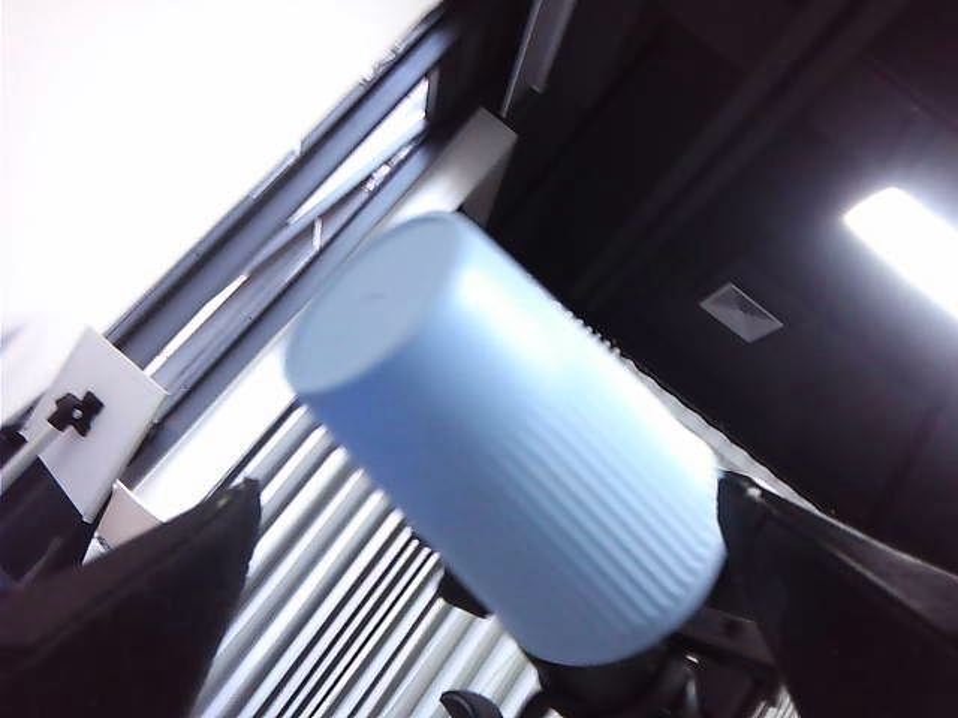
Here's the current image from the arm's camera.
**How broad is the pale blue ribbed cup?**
0.089 m

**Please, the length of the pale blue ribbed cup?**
0.165 m

